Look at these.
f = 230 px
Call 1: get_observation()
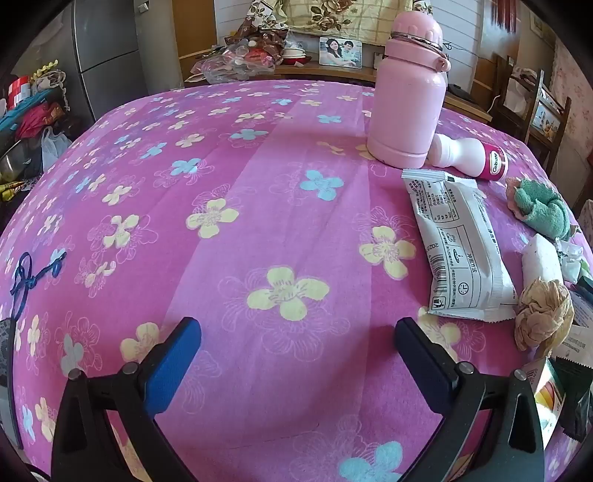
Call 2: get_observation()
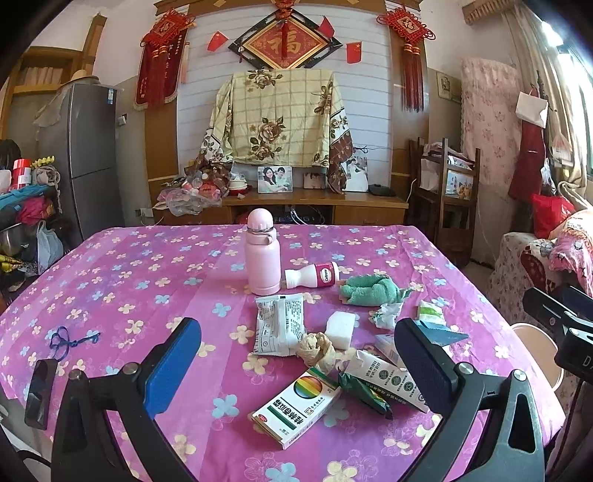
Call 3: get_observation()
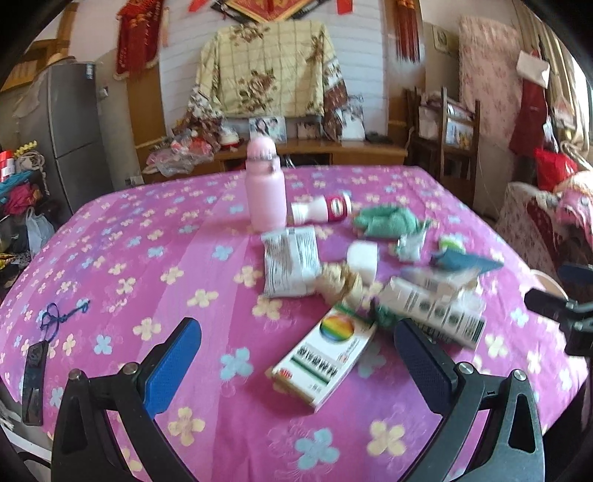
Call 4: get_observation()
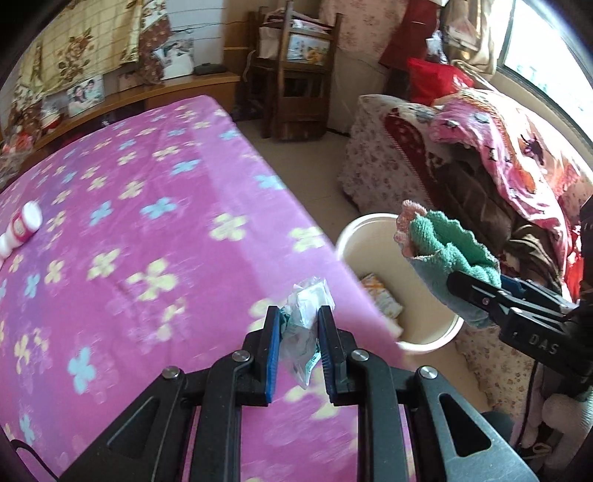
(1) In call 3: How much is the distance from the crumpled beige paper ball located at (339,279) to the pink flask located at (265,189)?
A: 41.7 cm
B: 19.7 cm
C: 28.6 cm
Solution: B
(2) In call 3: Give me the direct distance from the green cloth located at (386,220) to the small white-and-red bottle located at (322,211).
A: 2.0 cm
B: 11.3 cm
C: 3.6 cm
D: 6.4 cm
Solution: B
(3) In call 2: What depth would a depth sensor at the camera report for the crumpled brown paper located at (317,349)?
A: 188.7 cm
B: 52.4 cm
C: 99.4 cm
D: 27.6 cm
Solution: D
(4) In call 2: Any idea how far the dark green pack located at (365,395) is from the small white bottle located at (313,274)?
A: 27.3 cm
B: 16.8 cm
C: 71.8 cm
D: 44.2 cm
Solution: A
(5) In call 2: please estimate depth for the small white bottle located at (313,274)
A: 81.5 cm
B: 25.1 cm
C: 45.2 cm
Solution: C
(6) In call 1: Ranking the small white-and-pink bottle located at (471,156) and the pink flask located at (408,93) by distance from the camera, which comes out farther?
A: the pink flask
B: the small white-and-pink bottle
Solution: B
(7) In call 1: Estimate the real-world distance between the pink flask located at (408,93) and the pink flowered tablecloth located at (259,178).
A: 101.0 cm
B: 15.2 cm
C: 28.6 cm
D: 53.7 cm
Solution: B
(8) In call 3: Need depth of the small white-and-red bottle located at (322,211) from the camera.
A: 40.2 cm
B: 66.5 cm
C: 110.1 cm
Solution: A
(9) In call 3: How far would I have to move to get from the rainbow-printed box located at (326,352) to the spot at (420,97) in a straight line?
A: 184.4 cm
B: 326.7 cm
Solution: A
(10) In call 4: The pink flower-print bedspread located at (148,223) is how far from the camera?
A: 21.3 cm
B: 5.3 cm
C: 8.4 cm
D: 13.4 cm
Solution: A
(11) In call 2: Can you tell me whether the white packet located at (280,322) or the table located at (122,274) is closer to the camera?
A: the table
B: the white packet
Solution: B
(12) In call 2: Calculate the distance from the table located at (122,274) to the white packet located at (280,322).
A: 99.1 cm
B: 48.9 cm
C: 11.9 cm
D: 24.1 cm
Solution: B
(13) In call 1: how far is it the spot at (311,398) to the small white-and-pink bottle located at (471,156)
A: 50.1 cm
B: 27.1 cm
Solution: B
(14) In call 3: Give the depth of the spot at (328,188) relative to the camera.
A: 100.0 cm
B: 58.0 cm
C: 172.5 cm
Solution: B
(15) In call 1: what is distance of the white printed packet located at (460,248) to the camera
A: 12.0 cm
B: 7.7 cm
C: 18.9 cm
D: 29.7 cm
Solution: A
